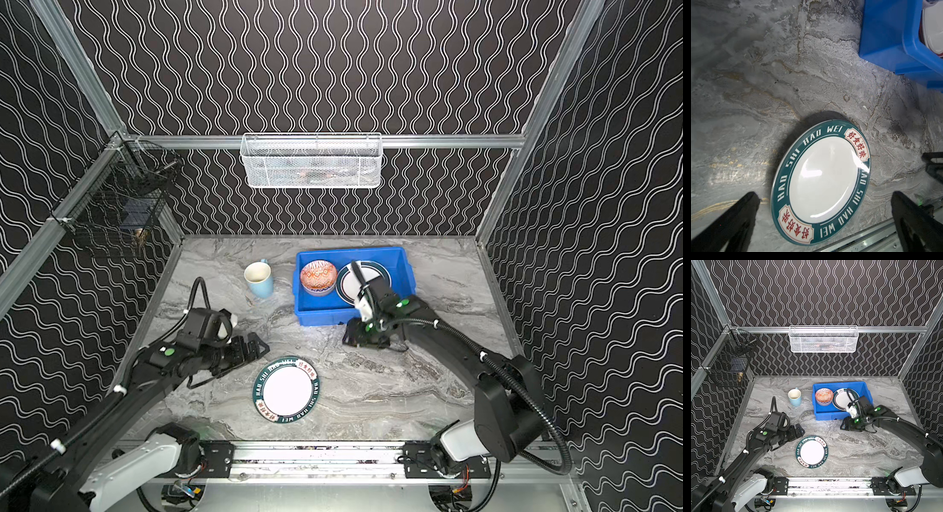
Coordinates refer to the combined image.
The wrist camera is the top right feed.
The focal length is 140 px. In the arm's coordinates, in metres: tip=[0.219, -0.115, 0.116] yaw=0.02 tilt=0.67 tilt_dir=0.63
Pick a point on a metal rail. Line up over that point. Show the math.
Metal rail: pixel (867, 238)
Spot straight below the gripper: (782, 156)
Gap right in the image ≈ 0.189 m
Gap up in the image ≈ -0.224 m
Image right, in the arm's axes = (cos(yaw), sin(yaw)) = (cos(0.02), sin(0.02)) = (1.000, 0.020)
Image up, in the arm's axes = (-sin(yaw), cos(yaw)) = (-0.020, 1.000)
Move = gap right × image right + gap up × image up = 0.189 × (1.000, 0.020) + (-0.224) × (-0.020, 1.000) = (0.193, -0.220) m
New position = tip + move = (0.219, -0.115) + (0.193, -0.220) = (0.412, -0.335) m
Length of the move = √(0.193² + (-0.220)²) = 0.293 m
Lined up before the move (within 0.02 m)? 0.293 ≥ 0.02, so no
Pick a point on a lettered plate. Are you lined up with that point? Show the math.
Lettered plate: pixel (821, 174)
Spot straight below the gripper: (782, 156)
Gap right in the image ≈ 0.061 m
Gap up in the image ≈ -0.043 m
Image right, in the arm's axes = (cos(yaw), sin(yaw)) = (cos(0.02), sin(0.02)) = (1.000, 0.020)
Image up, in the arm's axes = (-sin(yaw), cos(yaw)) = (-0.020, 1.000)
Move = gap right × image right + gap up × image up = 0.061 × (1.000, 0.020) + (-0.043) × (-0.020, 1.000) = (0.062, -0.042) m
New position = tip + move = (0.219, -0.115) + (0.062, -0.042) = (0.281, -0.157) m
Length of the move = √(0.062² + (-0.042)²) = 0.075 m
Lined up (within 0.02 m)? 0.075 ≥ 0.02, so no
